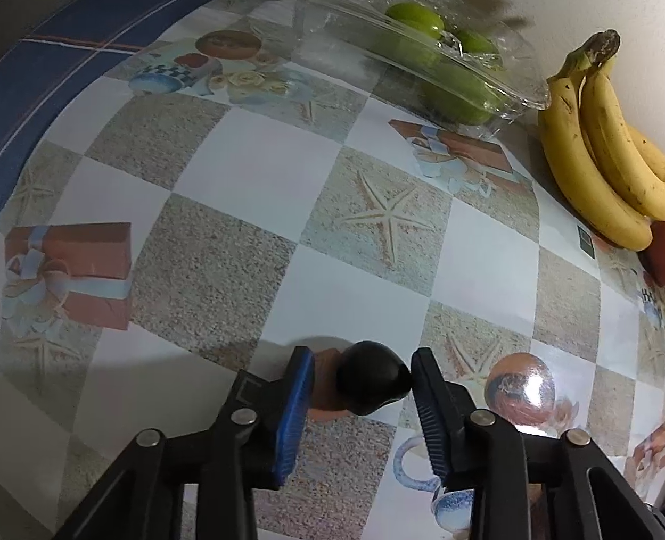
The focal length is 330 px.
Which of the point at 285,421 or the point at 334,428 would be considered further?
the point at 334,428

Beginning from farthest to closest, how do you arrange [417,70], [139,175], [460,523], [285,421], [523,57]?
1. [523,57]
2. [417,70]
3. [139,175]
4. [460,523]
5. [285,421]

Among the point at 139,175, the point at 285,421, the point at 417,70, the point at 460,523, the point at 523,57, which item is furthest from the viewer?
the point at 523,57

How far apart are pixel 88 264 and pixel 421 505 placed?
0.187 meters

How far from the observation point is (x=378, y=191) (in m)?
0.162

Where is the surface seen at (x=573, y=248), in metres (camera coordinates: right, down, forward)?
(0.167, -0.015, 0.183)

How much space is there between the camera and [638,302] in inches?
7.28

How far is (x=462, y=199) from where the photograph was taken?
174 millimetres

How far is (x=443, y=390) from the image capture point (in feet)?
0.299

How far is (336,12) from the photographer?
152 mm

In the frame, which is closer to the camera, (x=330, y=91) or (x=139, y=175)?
(x=139, y=175)

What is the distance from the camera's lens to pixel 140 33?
0.187 meters

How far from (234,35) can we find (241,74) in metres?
0.061

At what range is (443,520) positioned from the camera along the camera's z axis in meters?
0.112

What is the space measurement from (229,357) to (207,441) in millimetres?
52

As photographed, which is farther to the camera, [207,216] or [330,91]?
[330,91]

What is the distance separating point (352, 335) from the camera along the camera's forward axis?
0.137 m

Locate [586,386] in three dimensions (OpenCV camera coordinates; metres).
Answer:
(0.158, 0.074, 0.150)

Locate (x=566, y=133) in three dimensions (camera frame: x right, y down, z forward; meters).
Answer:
(0.163, -0.097, 0.172)

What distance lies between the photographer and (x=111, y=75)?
15.8 cm

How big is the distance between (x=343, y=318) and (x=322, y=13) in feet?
0.594

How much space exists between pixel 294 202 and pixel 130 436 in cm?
12.9

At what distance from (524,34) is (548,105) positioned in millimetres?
138
